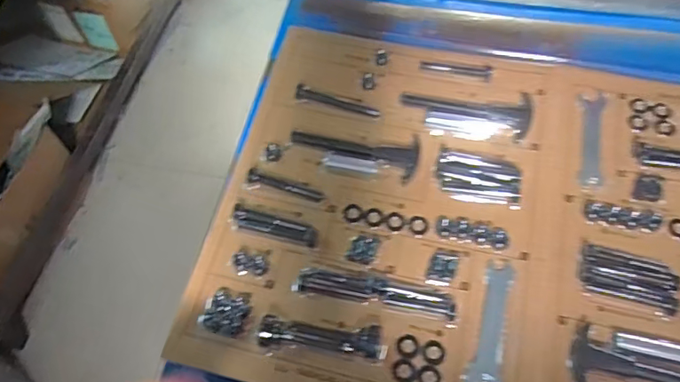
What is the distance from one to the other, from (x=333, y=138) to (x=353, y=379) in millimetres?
243

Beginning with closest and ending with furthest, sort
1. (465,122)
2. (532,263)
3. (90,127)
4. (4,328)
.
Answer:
(532,263) → (465,122) → (4,328) → (90,127)

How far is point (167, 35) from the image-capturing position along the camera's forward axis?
2.265 meters

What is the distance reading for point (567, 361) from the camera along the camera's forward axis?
430 millimetres

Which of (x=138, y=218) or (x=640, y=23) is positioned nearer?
(x=640, y=23)

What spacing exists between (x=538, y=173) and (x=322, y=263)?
0.751 feet

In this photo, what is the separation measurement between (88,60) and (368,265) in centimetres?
186.2

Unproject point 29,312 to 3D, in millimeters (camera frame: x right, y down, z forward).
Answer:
(-928, 362, 1565)

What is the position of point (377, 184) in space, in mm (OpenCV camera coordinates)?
(38, -7, 522)

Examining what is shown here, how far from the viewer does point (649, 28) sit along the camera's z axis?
2.139 feet

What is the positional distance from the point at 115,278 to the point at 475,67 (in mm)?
1596

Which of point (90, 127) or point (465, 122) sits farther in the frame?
point (90, 127)

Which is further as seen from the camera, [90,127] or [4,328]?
[90,127]

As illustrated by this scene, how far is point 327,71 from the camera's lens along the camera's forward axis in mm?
591

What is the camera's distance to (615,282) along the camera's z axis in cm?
45.5

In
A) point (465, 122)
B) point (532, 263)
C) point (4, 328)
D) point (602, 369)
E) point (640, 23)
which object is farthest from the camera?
point (4, 328)

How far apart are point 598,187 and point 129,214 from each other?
164.6 centimetres

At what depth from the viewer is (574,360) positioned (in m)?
0.430

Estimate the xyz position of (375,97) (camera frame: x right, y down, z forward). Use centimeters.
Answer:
(3.9, -10.4, 57.9)

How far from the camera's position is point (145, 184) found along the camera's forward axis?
6.072 feet

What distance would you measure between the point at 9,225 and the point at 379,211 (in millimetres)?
1297

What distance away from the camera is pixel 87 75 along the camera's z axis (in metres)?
1.888

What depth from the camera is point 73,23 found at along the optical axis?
207.4 centimetres
